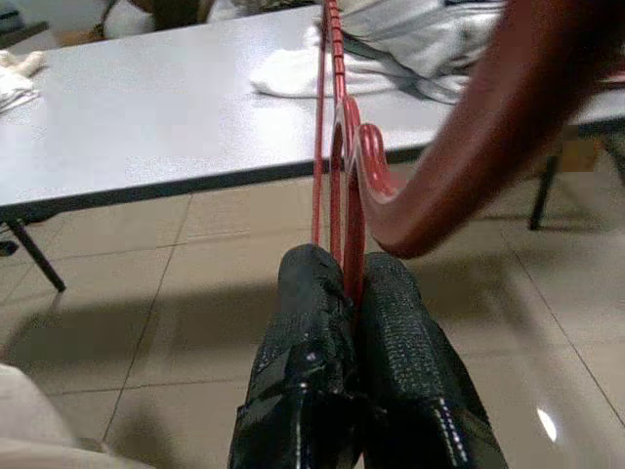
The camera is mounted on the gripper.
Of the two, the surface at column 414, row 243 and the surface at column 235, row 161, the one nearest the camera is the surface at column 414, row 243.
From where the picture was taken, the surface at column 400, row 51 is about 38 cm away.
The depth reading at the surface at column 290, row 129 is 42 cm.
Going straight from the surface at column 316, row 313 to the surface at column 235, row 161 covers 34 cm.
